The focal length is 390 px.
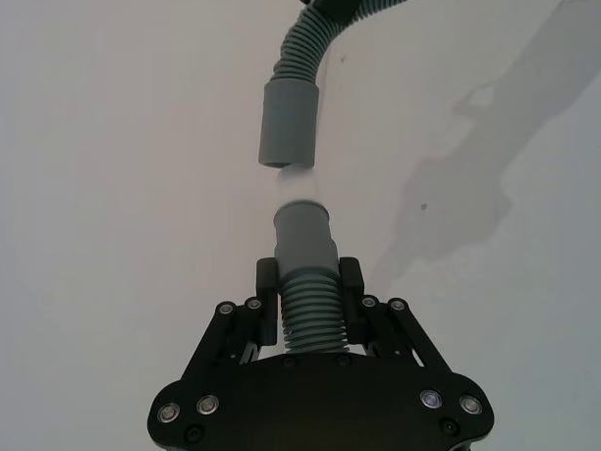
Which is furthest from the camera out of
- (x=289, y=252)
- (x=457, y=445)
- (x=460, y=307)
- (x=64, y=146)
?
(x=64, y=146)

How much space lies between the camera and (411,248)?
30.9cm

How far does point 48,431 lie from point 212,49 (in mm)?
426

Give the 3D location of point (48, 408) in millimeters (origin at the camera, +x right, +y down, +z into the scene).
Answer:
(-208, 151, 312)

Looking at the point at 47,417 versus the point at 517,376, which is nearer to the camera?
the point at 517,376

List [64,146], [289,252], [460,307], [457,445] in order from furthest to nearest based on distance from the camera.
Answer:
[64,146] > [460,307] > [289,252] > [457,445]

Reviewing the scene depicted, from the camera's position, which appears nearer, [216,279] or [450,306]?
[450,306]

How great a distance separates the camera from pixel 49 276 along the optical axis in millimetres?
337

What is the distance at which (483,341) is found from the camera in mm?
238

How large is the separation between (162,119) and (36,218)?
16.2 cm

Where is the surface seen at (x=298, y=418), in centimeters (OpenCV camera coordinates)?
(-0.1, 5.1, 10.2)

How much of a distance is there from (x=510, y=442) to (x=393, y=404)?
0.148m

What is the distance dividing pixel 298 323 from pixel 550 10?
0.335 meters

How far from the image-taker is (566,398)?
19.6 centimetres

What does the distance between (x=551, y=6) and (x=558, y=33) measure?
3.4 centimetres

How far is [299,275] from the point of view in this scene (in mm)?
161

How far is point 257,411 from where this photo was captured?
106mm

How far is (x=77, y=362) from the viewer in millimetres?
324

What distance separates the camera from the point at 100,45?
42.2 centimetres

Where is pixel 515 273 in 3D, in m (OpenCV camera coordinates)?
(0.135, 0.030, 0.243)

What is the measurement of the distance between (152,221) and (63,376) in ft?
0.511

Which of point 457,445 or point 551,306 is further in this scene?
point 551,306

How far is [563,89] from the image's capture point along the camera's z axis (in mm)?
274
